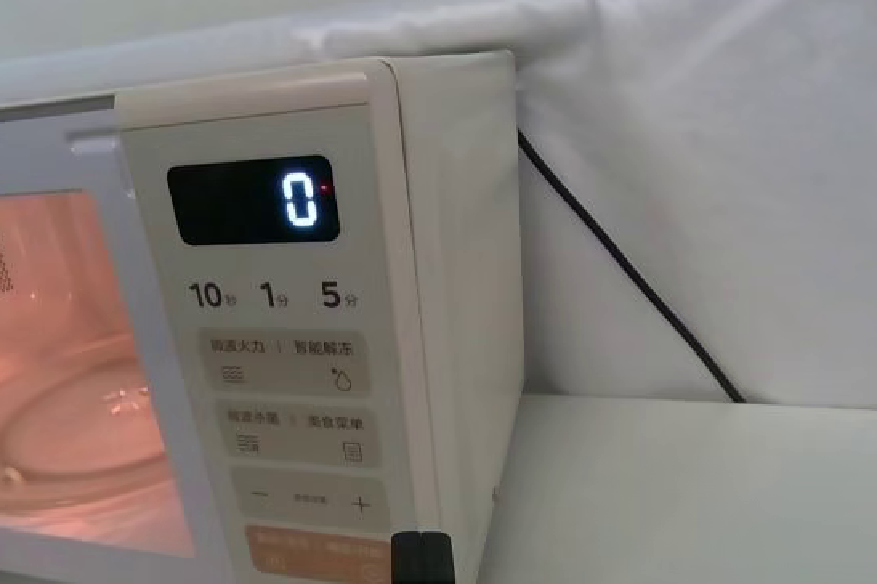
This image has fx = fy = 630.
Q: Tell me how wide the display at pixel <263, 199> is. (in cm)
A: ~2.3 cm.
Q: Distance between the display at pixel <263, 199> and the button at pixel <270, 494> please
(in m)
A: ~0.106 m.
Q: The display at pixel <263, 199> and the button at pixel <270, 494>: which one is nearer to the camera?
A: The display.
